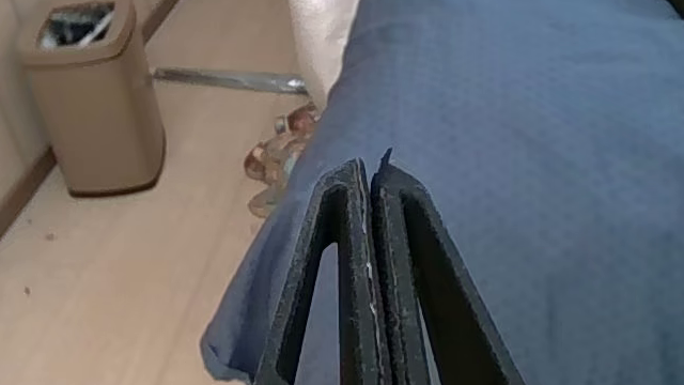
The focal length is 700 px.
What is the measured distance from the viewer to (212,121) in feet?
5.22

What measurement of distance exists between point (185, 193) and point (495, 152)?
1167 millimetres

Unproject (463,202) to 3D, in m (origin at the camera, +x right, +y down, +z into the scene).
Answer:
(0.054, 0.005, 0.321)

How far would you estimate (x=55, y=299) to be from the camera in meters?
1.25

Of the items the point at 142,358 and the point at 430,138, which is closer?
the point at 430,138

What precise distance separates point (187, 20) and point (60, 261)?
0.87 m

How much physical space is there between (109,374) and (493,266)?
38.33 inches

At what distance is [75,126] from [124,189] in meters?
0.18

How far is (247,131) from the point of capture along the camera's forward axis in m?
1.56

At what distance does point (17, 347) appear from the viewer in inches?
46.55

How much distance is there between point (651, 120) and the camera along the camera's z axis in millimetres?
337

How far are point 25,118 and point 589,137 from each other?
1.28 m

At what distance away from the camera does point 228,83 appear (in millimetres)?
1680

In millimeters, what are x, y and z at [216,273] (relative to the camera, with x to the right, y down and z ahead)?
(-233, 149, 1272)

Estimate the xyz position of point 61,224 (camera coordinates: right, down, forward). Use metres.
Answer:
(-0.570, 0.064, 1.386)

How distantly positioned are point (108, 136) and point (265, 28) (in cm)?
66.9

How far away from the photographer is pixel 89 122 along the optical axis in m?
1.30

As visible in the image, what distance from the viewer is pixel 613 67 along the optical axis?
1.185 feet

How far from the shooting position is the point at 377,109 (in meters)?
0.38
